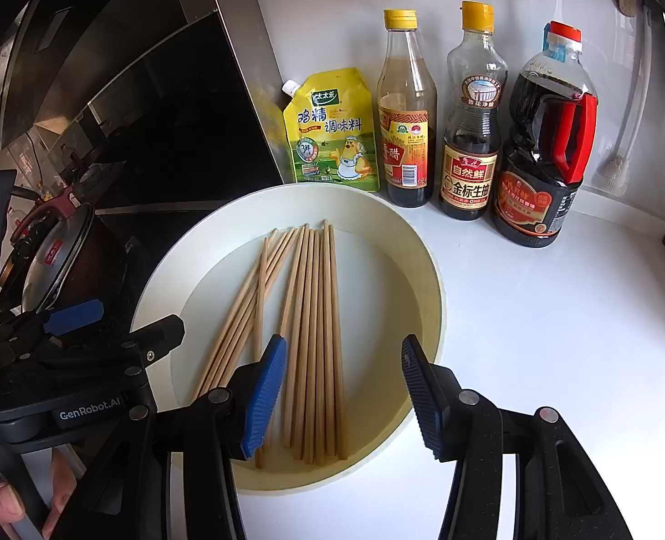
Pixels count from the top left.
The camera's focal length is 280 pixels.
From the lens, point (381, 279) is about 10.5 in away.
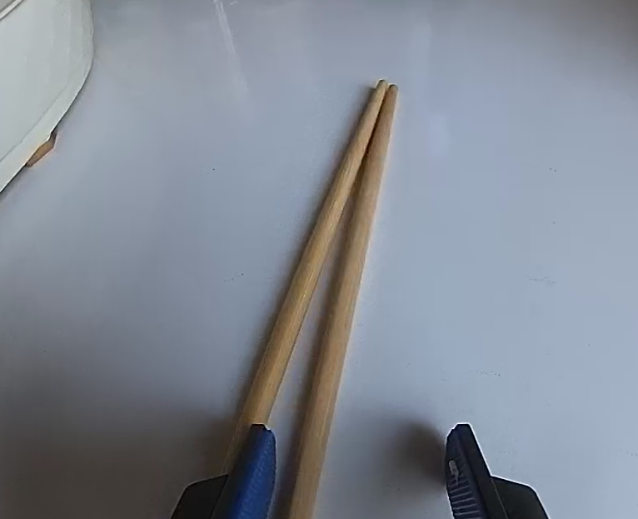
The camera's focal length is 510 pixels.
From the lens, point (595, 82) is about 8.2 in away.
